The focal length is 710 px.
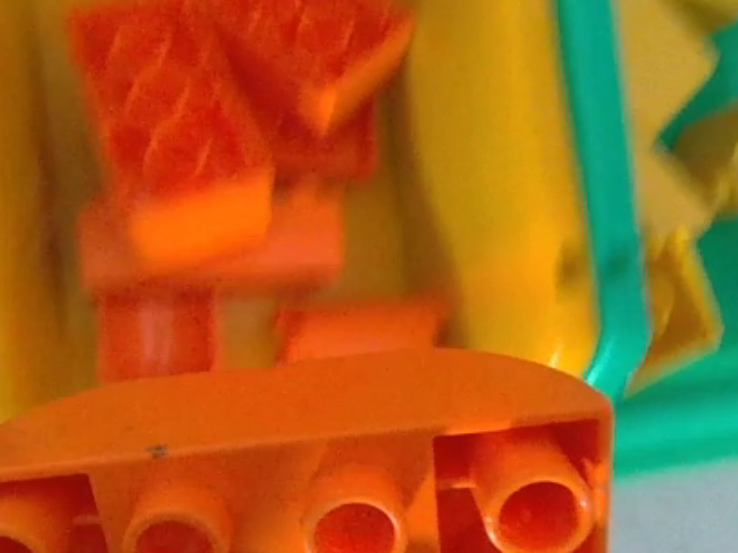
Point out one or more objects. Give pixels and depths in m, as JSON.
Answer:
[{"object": "orange brick", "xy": [280, 521], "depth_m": 0.066}, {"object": "yellow-orange bin", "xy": [488, 140], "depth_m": 0.160}]

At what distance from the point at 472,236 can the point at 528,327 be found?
2.9cm

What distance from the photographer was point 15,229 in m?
0.131

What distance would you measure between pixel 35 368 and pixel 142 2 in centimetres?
9.1

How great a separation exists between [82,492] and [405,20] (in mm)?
148

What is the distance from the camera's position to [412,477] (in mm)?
66

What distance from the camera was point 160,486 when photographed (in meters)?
0.062

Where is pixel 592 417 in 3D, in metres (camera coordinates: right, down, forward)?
(0.020, 0.013, 0.067)

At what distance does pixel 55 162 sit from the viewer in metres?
0.187

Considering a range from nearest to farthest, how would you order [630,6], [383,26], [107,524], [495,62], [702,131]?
[107,524], [495,62], [383,26], [630,6], [702,131]

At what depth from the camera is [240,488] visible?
64 mm

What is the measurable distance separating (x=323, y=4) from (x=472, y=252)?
0.233 ft

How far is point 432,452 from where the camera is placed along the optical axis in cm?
6.5

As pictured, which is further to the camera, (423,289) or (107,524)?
(423,289)

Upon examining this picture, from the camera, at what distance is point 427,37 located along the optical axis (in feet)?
0.602

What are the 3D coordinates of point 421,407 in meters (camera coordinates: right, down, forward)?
(0.005, 0.013, 0.068)

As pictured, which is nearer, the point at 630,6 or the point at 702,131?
the point at 630,6

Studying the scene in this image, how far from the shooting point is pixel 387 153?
212 millimetres
